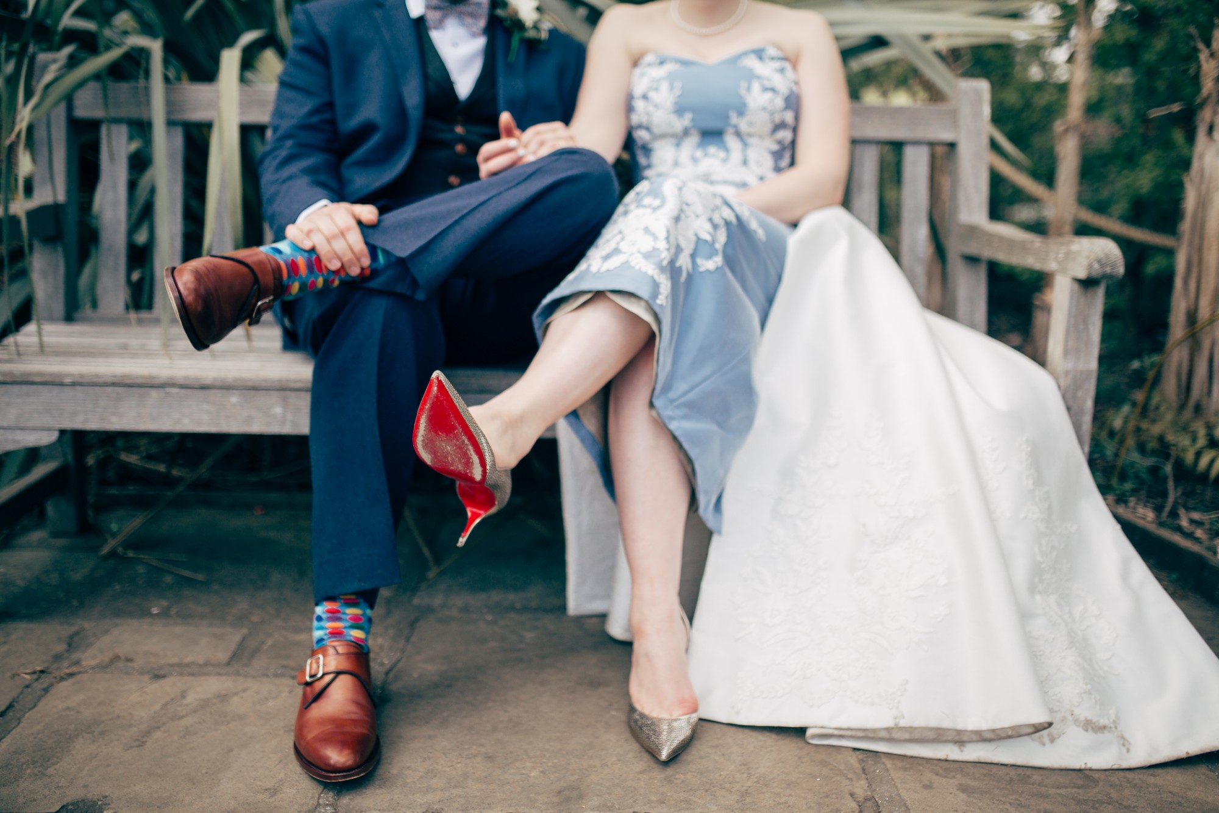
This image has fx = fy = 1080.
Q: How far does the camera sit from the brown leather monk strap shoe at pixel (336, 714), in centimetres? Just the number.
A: 138.3
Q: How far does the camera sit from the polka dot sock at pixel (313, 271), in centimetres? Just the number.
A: 151.0
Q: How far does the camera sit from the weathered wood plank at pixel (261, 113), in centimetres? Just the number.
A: 207.6
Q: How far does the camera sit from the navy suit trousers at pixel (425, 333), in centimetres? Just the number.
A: 158.4
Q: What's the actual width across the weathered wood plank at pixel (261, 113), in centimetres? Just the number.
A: 6.0
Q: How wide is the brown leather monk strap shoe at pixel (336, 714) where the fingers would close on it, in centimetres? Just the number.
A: 10.2
